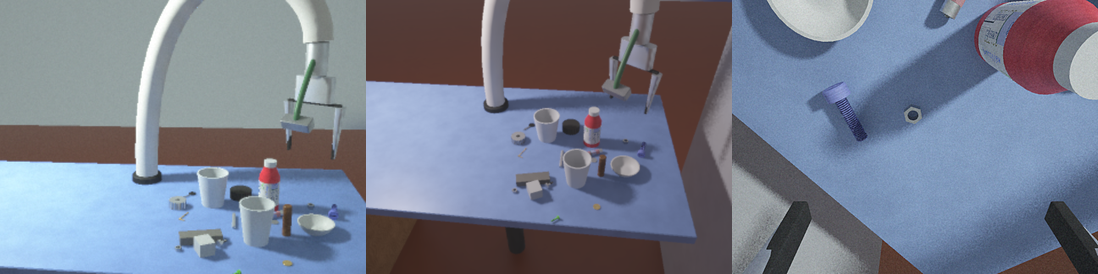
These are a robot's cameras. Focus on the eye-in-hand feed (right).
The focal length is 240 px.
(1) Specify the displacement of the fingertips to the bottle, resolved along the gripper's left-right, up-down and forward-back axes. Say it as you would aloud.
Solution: Right six centimetres, up seven centimetres, forward four centimetres
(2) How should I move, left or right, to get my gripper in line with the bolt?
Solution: Left
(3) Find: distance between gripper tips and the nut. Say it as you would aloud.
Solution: Fourteen centimetres
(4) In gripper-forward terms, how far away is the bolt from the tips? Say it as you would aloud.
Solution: Thirteen centimetres
